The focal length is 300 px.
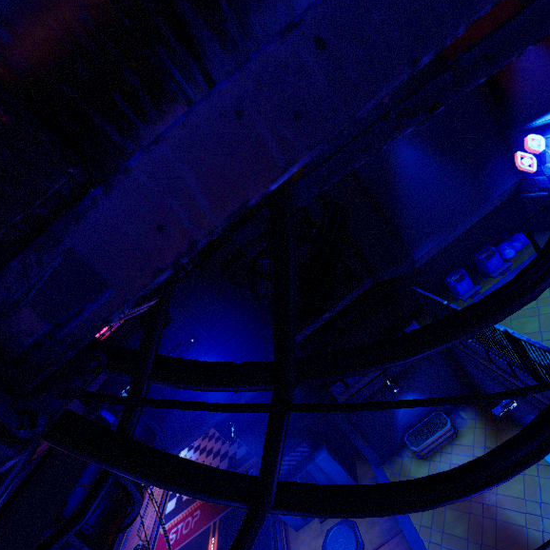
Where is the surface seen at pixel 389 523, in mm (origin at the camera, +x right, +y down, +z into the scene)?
(4932, 10710, 12968)

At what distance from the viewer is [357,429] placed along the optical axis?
14685mm

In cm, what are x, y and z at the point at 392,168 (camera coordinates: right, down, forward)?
(459, -414, 1190)

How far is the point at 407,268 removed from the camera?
13.5 m

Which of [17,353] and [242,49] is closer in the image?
[17,353]

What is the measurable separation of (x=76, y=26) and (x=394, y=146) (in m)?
12.8

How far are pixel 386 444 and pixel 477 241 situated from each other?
1124 centimetres

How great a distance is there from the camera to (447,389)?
14723mm

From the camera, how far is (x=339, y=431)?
16.4m

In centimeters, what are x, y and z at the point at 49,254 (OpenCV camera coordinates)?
(-41, -4, 56)

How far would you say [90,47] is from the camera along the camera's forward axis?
2.55 feet

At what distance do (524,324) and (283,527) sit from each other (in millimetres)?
15407

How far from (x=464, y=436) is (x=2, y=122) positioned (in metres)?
17.7

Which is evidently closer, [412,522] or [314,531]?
[412,522]

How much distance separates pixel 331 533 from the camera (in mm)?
14133

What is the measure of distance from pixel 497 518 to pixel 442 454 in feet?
9.79

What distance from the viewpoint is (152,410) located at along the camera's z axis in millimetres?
9296

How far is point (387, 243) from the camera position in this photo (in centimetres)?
1288

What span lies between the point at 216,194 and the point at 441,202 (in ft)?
45.7

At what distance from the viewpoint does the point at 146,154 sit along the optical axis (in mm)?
541

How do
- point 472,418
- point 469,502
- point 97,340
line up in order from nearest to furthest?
point 97,340
point 469,502
point 472,418

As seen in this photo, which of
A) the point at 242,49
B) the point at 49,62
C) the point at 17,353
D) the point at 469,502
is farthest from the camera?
the point at 469,502
